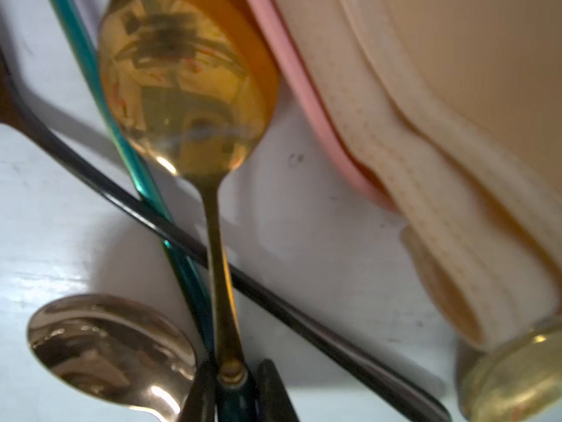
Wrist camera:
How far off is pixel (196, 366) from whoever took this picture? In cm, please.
About 8.2cm
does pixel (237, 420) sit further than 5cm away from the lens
Yes
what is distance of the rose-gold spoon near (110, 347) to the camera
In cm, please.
About 7.7cm
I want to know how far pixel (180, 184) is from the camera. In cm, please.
About 7.3cm
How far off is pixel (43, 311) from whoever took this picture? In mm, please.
About 73mm
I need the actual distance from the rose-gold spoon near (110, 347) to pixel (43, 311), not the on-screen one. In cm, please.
About 2.2cm
